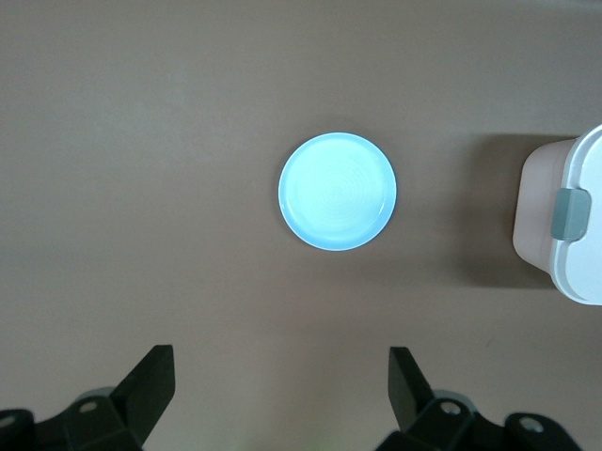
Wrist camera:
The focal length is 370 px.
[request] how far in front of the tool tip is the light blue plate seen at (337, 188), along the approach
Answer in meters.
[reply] 0.432 m.
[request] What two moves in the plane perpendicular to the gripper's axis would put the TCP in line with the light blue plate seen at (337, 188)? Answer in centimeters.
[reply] 6.3 cm to the right, then 9.1 cm up.
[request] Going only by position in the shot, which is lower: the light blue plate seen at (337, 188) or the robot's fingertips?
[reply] The robot's fingertips.
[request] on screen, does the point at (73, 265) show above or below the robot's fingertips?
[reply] Above.
